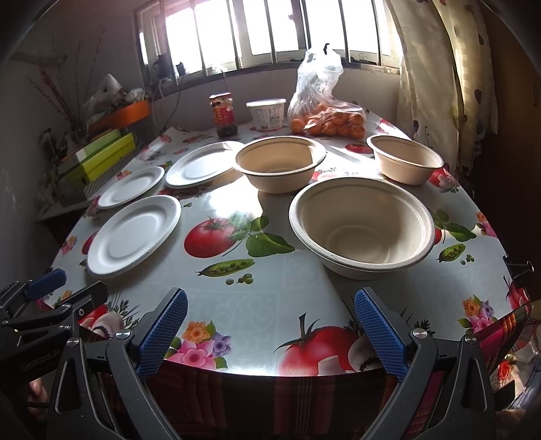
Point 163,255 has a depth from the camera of 9 inches.
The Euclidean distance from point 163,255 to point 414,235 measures 10 inches.
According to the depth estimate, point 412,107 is 17 inches from the camera.
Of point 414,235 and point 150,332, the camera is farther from point 414,235.
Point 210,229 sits 10 inches from the camera.
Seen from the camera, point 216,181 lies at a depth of 14 inches.
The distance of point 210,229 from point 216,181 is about 5 inches.
